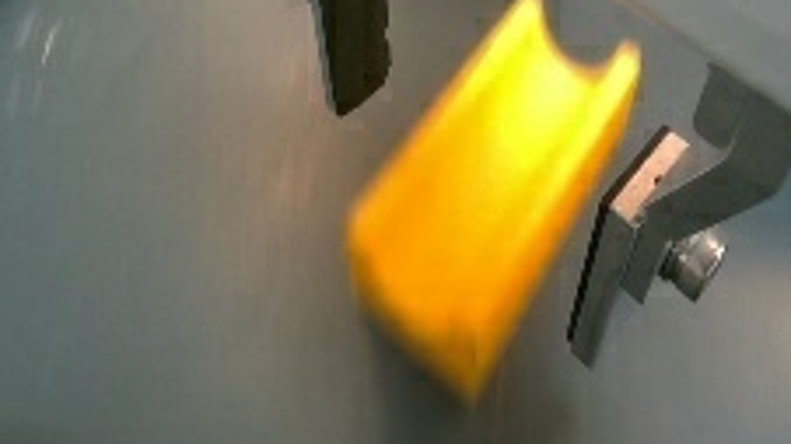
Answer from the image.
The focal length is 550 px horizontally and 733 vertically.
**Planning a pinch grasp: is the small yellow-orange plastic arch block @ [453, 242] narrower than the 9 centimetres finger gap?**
yes

